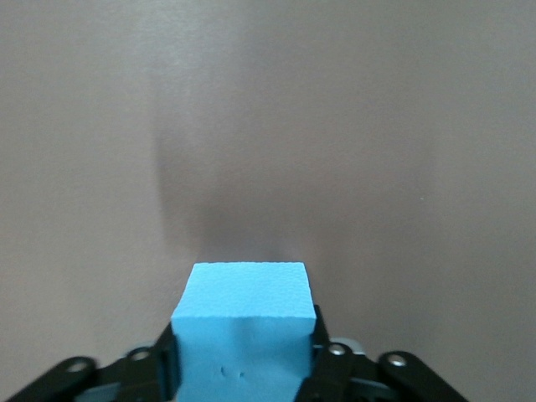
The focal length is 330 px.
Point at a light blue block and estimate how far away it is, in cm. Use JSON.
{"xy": [243, 318], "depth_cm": 12.8}
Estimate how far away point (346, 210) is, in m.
0.18
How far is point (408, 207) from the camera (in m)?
0.18
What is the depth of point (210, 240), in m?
0.18
